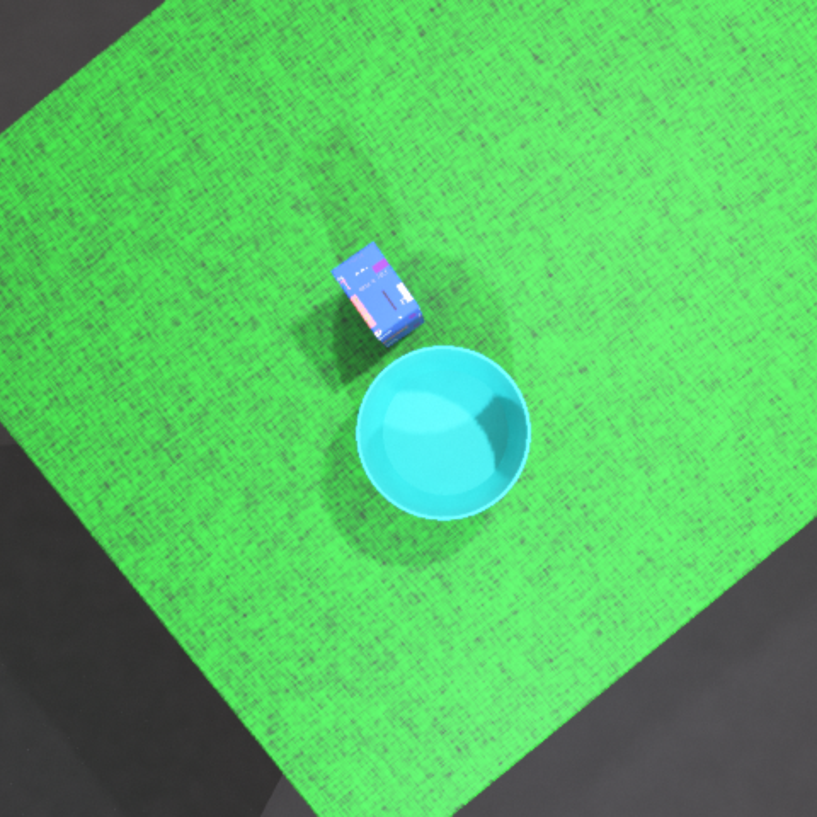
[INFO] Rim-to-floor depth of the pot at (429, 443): 2.6 inches
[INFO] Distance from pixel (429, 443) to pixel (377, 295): 5.1 inches
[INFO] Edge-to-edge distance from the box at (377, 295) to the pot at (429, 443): 0.7 inches
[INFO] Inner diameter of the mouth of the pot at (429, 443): 4.3 inches
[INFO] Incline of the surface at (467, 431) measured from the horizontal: 0 degrees
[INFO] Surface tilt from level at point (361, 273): 0 degrees
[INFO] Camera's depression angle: 86 degrees
